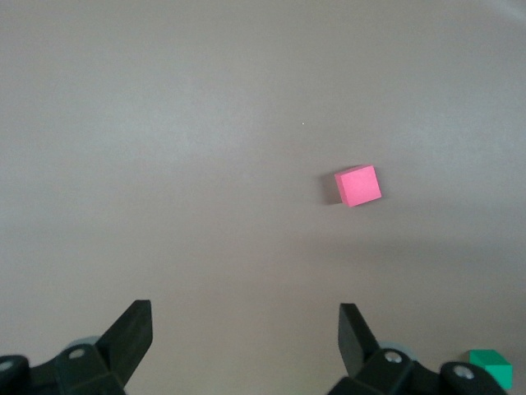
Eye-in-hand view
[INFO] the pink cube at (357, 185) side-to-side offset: 7 in right
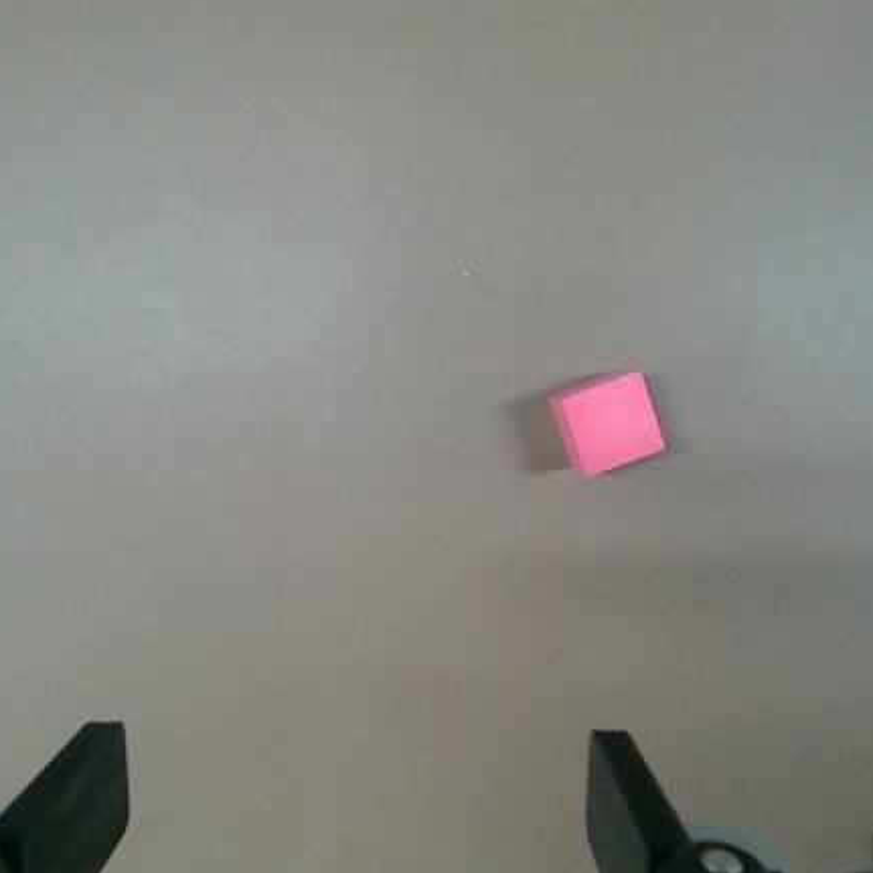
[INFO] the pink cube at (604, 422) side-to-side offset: 6 in right
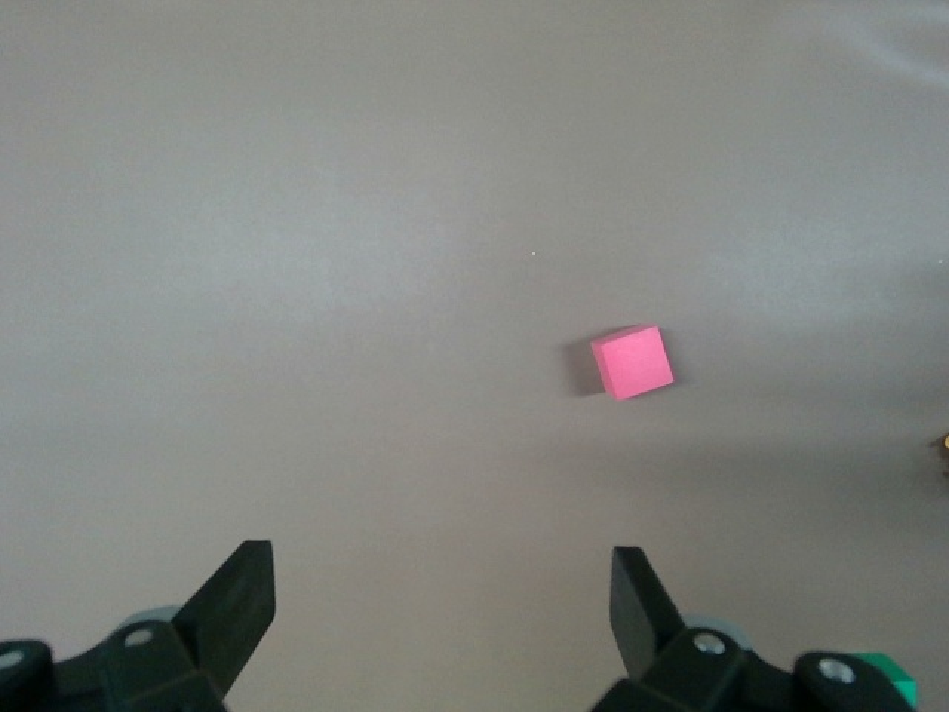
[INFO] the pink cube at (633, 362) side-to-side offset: 6 in right
